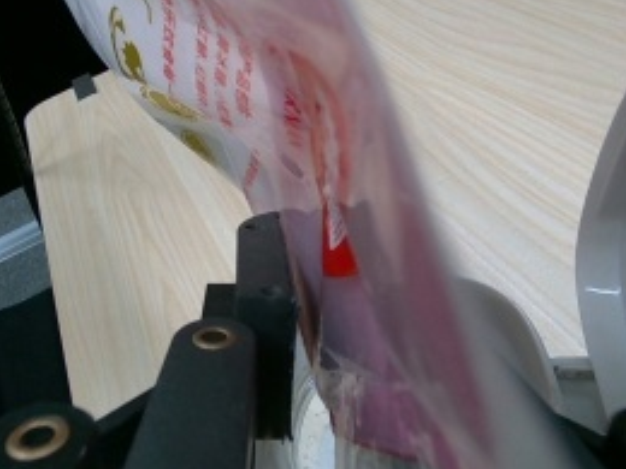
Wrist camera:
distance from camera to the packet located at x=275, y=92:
112 mm
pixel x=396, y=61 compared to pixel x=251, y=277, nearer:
pixel x=251, y=277
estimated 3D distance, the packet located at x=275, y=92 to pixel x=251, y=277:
44 mm
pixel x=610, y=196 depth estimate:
121 mm
